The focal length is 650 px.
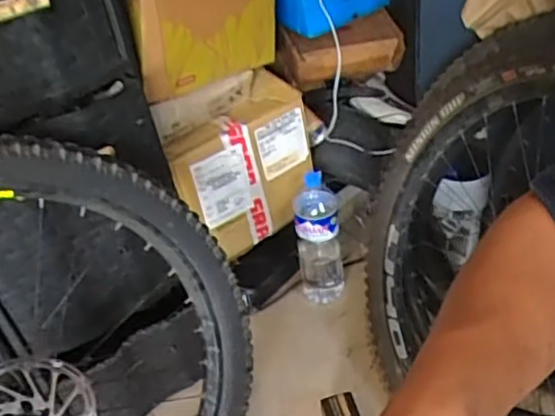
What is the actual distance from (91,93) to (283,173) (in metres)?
0.43

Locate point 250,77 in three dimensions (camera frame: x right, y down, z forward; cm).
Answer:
(-4.7, -23.4, 118.4)

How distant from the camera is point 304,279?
55.42 inches

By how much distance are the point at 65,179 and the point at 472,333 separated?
646mm

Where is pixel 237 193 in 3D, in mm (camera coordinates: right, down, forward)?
(-73, -26, 1202)

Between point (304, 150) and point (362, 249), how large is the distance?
1.025 feet

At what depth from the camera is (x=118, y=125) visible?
94.2 centimetres

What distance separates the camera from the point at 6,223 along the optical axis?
0.89 meters

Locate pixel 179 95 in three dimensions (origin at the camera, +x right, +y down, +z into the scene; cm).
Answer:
(-16.0, -18.4, 108.2)

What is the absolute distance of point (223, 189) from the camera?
46.38 inches

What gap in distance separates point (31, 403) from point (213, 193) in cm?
49.2

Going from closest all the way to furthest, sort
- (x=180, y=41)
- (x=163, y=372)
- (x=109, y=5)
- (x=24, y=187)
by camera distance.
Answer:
(x=24, y=187) → (x=109, y=5) → (x=180, y=41) → (x=163, y=372)

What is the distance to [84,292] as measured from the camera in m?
1.06

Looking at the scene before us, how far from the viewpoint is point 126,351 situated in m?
1.10

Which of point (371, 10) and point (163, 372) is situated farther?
point (371, 10)

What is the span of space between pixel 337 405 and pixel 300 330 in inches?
10.81

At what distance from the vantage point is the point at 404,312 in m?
1.16

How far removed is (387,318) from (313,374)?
7.50 inches

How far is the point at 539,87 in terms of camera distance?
0.91 m

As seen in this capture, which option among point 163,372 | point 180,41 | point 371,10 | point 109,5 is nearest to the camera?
point 109,5

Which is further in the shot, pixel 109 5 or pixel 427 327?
pixel 427 327

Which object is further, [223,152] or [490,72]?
[223,152]

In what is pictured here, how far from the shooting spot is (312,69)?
1266 millimetres
